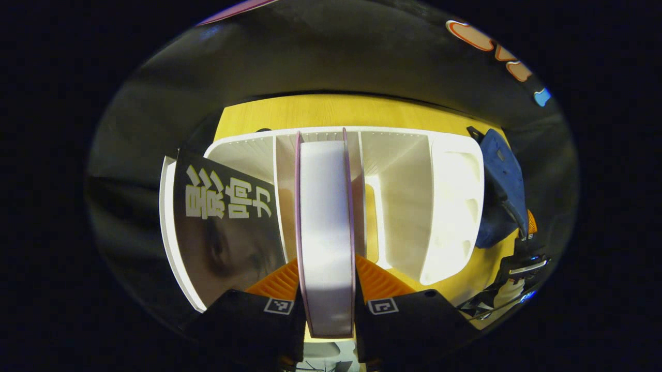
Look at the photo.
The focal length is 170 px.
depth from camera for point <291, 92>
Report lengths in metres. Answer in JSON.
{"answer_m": 0.328}
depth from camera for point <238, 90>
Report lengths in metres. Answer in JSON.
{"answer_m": 0.262}
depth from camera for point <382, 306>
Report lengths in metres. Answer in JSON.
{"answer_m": 0.060}
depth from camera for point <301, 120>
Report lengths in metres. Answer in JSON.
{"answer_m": 0.353}
